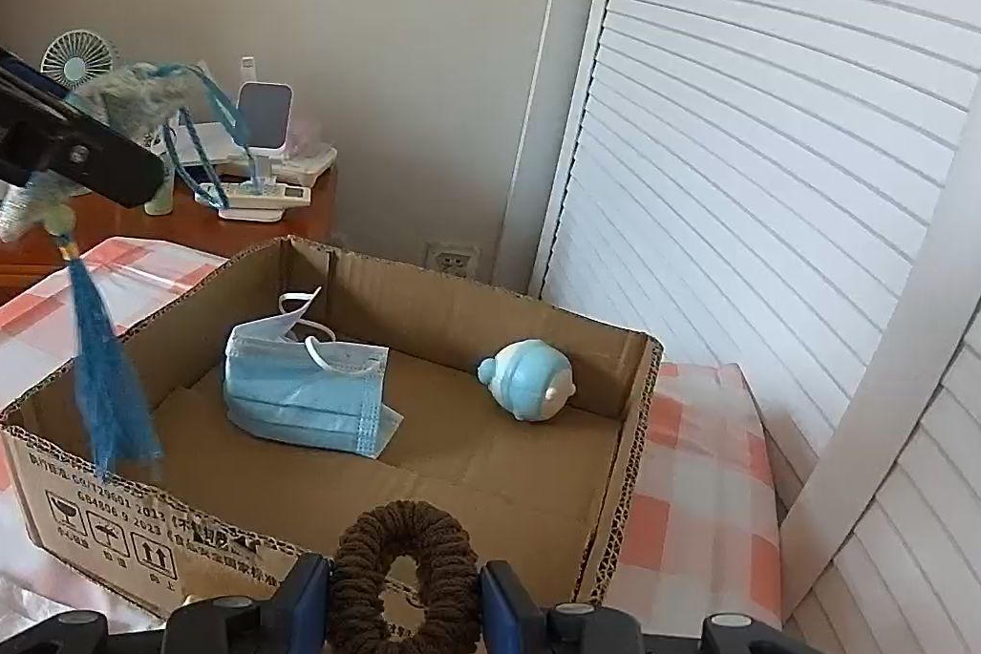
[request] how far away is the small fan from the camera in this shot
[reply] About 74 centimeters.
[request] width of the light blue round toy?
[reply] About 5 centimeters.
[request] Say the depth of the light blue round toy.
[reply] About 40 centimeters.
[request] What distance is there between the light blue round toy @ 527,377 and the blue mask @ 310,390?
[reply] About 12 centimeters.
